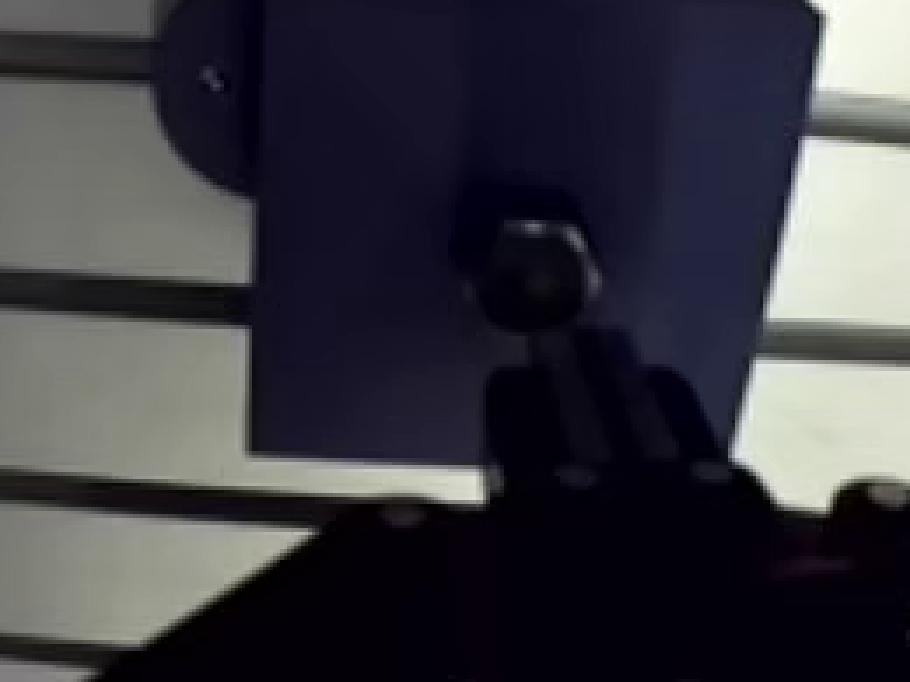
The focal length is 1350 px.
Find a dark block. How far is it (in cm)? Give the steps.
Pixel: (544, 43)
Endpoints: (261, 166), (785, 192)
Span in the image = √((785 - 261)² + (192 - 166)²) = 525 px
Actual span ≈ 7.2 cm
Distance from the camera = focal length × actual span / span in the image = 1350 × 7.2 / 525 = 18.5 cm
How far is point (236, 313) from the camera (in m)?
0.274
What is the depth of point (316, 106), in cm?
17.4
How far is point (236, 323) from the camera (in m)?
0.272
